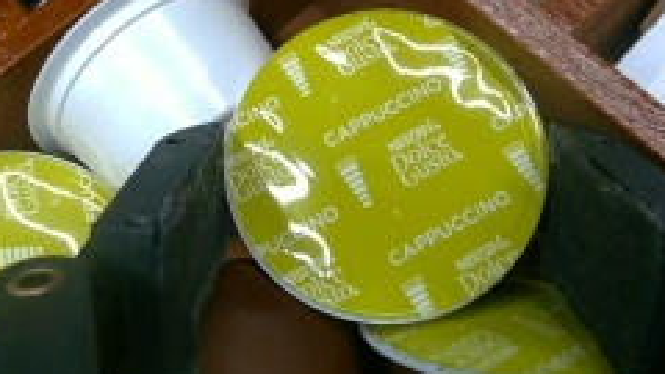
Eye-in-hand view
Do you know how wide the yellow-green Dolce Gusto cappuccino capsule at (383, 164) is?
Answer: 4.5 centimeters.
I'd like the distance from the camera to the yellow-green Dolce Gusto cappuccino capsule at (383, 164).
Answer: 8.4 centimeters.
